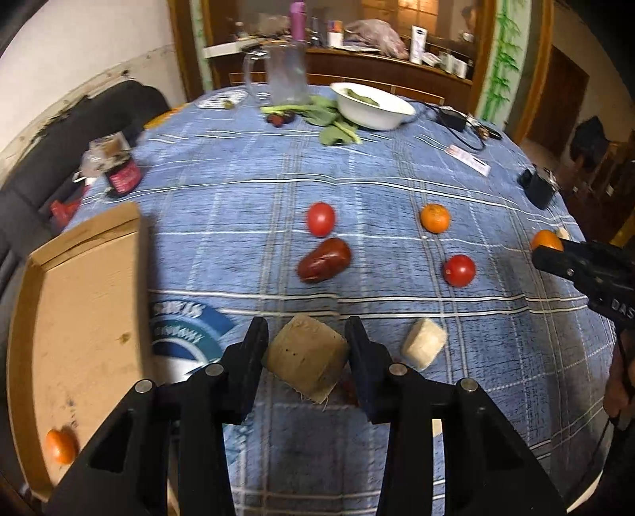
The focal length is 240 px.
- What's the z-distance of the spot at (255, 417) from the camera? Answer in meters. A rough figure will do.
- It's about 0.14 m away.
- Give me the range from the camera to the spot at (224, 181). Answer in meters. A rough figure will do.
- The camera is 0.28 m from the spot at (224, 181).
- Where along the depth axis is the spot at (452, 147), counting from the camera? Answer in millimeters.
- The spot at (452, 147) sits about 357 mm away.
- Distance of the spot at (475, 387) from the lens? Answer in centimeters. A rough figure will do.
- It's 6 cm away.
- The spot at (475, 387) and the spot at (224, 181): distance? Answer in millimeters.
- They're about 307 mm apart.
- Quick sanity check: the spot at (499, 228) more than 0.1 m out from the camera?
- Yes.
